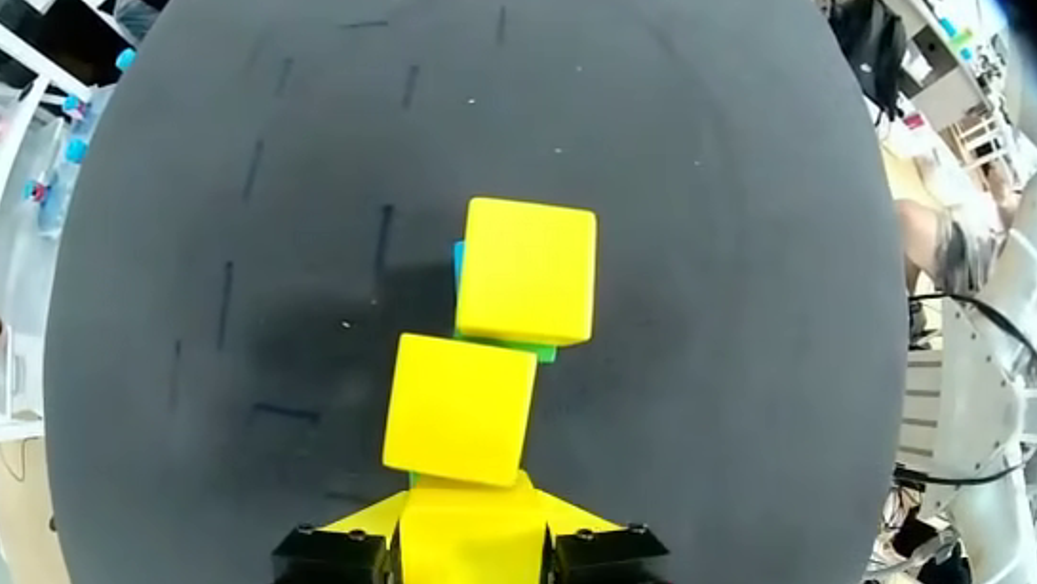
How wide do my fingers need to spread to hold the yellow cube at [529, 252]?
The yellow cube at [529, 252]: about 29 millimetres.
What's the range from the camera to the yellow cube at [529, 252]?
87 millimetres or so.
